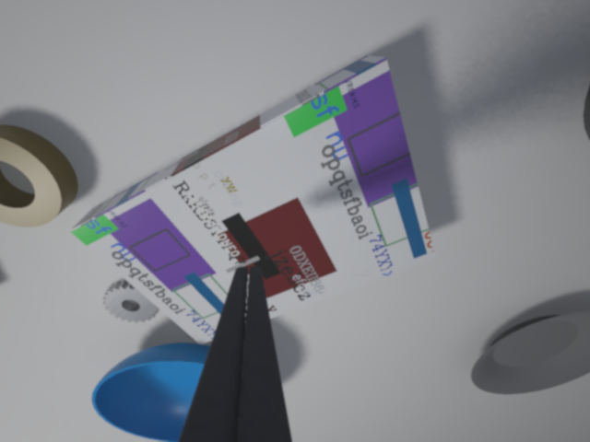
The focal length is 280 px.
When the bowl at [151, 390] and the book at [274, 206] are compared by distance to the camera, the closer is the book.
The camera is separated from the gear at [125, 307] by 23.1 centimetres.
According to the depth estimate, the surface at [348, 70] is 14.7 centimetres from the camera.
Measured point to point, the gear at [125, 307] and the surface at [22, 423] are 30.5 centimetres apart.
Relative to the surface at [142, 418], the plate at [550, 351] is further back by 4.7 centimetres.
